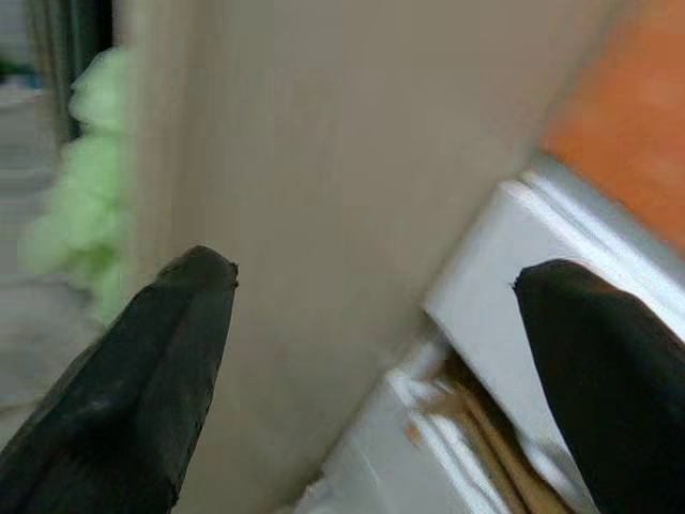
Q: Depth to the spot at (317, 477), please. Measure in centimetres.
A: Looks like 71.1 centimetres.
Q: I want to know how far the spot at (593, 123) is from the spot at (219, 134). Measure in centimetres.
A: The distance is about 23.7 centimetres.
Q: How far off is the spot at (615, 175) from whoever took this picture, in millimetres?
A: Roughly 271 millimetres.
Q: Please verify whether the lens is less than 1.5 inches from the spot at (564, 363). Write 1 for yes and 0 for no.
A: 0
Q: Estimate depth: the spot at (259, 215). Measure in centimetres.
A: Maybe 22.3 centimetres.
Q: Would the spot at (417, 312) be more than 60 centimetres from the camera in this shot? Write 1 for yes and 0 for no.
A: 0
